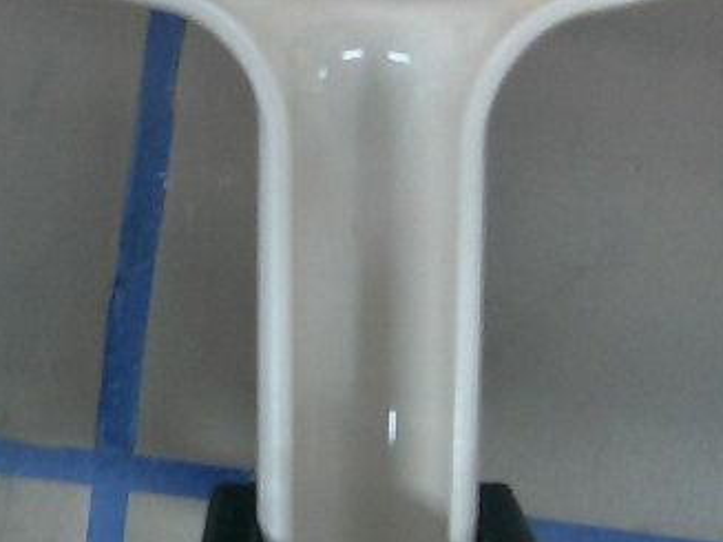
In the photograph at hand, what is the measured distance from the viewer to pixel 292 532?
141 mm

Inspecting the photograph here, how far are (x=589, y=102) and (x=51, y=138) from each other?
144 mm

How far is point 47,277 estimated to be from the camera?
0.27 m

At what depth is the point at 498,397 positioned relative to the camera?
0.28 m

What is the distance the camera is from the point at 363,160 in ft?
0.49

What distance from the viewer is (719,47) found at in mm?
286

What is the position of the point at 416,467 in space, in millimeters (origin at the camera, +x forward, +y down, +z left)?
(143, 28, -8)

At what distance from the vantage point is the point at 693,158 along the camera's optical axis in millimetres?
284

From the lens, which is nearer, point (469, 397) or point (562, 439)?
point (469, 397)

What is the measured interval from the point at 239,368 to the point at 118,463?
41mm

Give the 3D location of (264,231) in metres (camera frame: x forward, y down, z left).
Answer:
(0.145, -0.006, 0.014)

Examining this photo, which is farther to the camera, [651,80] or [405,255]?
[651,80]

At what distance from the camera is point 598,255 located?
281 mm

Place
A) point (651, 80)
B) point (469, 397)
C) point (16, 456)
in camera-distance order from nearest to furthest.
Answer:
point (469, 397), point (16, 456), point (651, 80)

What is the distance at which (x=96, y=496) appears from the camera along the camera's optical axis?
264mm

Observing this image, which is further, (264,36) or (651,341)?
(651,341)

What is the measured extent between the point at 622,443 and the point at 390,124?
162mm

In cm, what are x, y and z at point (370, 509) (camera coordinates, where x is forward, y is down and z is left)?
(14.4, 3.4, -0.1)

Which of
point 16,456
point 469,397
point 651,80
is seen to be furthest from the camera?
point 651,80

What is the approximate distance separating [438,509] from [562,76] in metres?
0.17

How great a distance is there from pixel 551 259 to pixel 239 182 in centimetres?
8.6

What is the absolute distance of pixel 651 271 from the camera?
0.28 m

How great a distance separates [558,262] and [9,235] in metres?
0.15
